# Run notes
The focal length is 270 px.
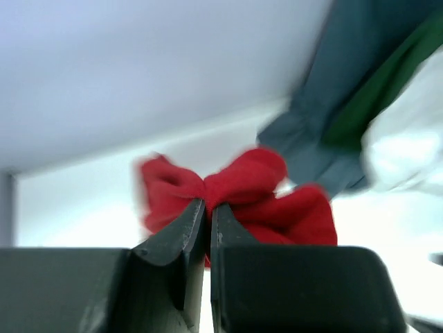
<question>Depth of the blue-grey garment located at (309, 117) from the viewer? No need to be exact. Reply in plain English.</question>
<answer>That's 61 cm.</answer>
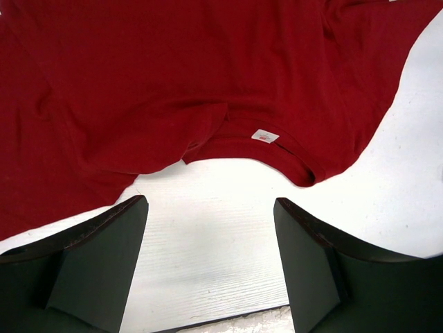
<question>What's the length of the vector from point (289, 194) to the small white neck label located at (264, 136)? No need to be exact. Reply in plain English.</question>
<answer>Close to 9 cm.</answer>
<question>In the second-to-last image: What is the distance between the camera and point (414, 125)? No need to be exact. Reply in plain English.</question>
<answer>I'd say 49 cm.</answer>
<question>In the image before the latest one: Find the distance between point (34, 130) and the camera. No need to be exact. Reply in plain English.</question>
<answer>Looks like 54 cm.</answer>
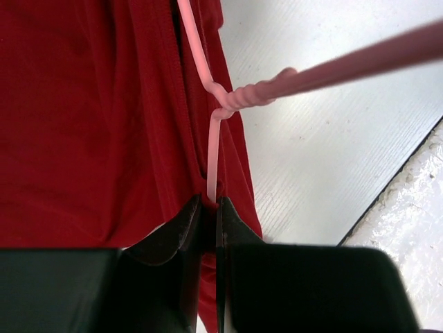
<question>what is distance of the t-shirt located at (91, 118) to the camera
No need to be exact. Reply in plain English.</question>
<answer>Its depth is about 29 cm.</answer>
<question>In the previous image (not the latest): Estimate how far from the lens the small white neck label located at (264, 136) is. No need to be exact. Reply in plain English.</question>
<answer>The depth is 32 cm.</answer>
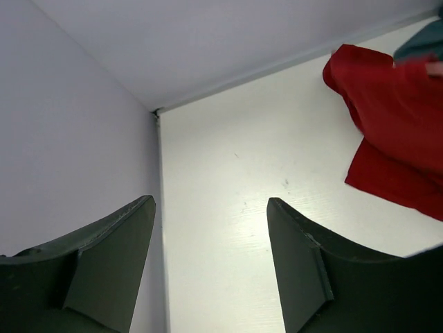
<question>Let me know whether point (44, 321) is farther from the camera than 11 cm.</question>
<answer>No</answer>
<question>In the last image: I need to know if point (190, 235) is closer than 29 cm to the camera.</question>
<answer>No</answer>
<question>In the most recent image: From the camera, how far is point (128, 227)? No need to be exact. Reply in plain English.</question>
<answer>Roughly 11 cm.</answer>
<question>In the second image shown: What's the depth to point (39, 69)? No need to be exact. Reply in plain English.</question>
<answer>About 26 cm from the camera.</answer>
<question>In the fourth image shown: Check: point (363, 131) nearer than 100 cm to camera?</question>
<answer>Yes</answer>
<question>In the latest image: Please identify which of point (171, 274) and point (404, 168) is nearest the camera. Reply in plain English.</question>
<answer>Point (404, 168) sits closer.</answer>
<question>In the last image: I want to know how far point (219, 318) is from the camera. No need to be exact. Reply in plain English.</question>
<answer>Depth: 51 cm.</answer>
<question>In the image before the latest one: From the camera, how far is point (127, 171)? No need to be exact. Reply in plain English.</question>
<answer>Close to 30 cm.</answer>
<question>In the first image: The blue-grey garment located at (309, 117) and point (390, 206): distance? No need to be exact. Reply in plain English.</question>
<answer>I get 25 cm.</answer>
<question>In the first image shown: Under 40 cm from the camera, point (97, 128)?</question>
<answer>No</answer>
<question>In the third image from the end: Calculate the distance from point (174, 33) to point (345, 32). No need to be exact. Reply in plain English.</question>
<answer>They're about 21 cm apart.</answer>
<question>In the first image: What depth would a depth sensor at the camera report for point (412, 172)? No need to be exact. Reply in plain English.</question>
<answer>Maybe 51 cm.</answer>
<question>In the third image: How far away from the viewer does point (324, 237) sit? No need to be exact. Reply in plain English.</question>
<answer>Roughly 33 cm from the viewpoint.</answer>
